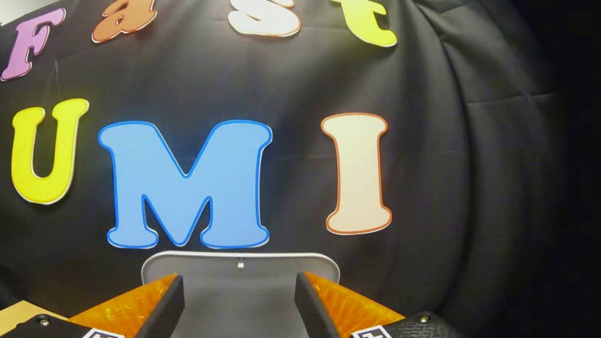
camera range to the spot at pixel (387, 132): 0.558 metres
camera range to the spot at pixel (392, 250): 0.551 metres
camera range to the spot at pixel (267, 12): 0.530 metres
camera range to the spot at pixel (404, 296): 0.562 metres
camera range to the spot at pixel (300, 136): 0.506 metres
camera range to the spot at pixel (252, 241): 0.469 metres
